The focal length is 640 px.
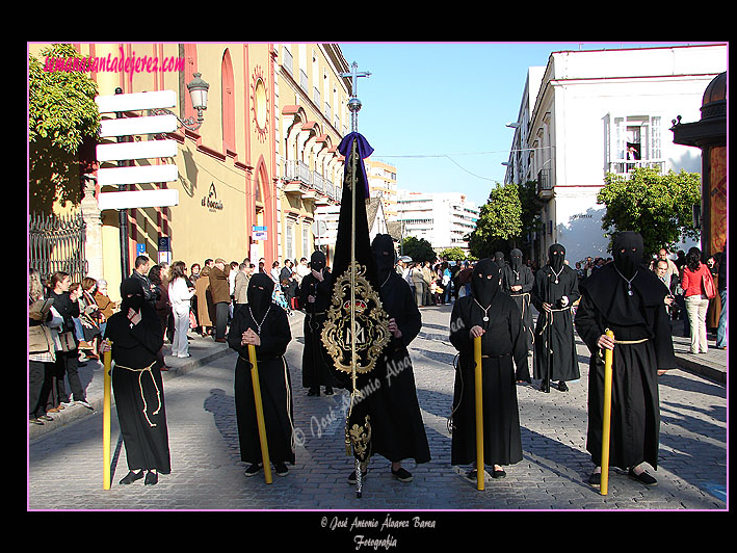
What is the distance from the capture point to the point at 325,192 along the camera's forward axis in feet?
126

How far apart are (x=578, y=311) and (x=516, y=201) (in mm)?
32311

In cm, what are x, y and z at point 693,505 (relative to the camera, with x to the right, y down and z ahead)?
(243, 171, 472)

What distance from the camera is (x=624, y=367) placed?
5266 millimetres

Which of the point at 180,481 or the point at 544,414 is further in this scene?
the point at 544,414

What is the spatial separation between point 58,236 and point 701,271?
1165cm

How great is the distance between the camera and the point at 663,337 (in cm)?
522

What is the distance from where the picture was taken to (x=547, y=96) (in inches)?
1366

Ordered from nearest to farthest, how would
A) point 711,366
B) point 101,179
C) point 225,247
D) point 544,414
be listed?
point 544,414 → point 711,366 → point 101,179 → point 225,247

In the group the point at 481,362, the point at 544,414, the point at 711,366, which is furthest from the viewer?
the point at 711,366

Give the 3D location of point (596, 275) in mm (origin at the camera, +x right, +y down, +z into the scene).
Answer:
(1968, -4, 5483)

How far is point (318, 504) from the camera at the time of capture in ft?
16.2

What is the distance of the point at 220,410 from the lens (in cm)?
830

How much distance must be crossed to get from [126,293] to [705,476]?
17.0ft

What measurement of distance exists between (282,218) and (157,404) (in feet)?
81.6

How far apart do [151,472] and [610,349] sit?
4016 mm

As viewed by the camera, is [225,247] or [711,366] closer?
[711,366]

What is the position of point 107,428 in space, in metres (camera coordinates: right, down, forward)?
(-2.25, 1.31, 5.53)

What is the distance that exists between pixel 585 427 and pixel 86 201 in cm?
1056

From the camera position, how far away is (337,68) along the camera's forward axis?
4401 centimetres

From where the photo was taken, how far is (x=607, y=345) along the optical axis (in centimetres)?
509

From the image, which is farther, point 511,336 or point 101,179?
point 101,179

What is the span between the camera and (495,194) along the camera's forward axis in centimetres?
3718
